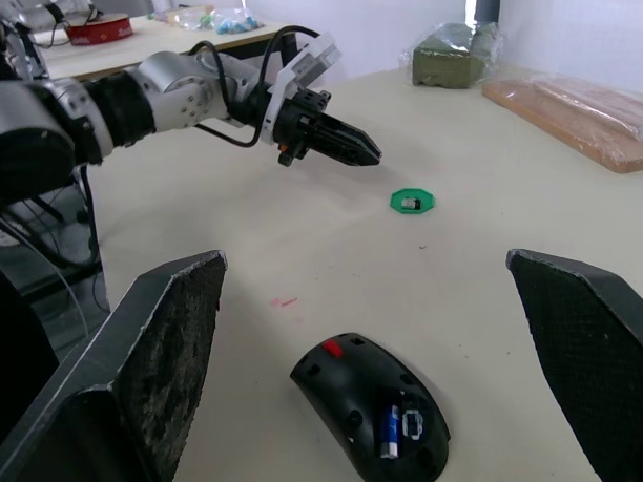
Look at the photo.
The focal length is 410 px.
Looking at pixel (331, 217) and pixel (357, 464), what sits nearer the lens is pixel (357, 464).
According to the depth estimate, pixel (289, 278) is 36.4 cm from the camera.
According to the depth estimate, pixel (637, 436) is 6.2 cm from the camera.
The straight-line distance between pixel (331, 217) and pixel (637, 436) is 37.6 cm.
